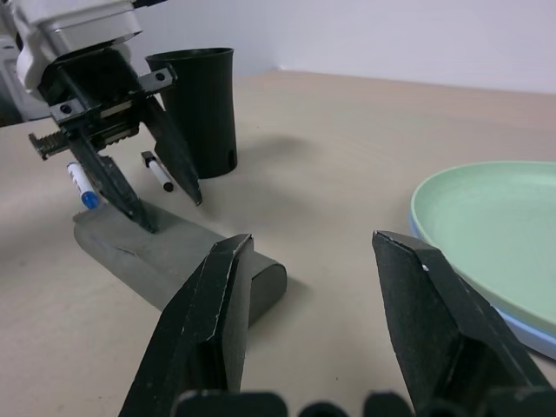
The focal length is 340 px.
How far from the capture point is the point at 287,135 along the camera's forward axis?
16.94 inches

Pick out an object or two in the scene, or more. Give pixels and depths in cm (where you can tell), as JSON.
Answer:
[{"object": "black-capped marker", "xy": [157, 171]}, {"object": "black cup", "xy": [195, 109], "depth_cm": 29.6}]

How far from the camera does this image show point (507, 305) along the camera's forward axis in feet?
0.488

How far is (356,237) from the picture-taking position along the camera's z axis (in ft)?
0.768

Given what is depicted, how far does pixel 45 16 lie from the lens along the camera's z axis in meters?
0.160

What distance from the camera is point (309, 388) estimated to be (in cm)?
14.3

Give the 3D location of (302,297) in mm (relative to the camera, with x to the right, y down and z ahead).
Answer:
(16, 48, 188)

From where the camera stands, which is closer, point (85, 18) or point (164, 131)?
point (85, 18)

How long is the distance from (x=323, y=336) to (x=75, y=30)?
192 millimetres

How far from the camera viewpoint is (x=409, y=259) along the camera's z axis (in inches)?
3.09

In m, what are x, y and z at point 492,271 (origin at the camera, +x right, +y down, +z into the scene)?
(0.121, 0.034, 0.191)

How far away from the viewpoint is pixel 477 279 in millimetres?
186

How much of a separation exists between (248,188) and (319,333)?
0.168 meters

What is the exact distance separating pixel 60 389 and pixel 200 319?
0.130 m

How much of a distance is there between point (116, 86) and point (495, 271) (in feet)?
0.791

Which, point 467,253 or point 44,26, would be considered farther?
point 467,253

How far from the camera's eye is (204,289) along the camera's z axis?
0.072m
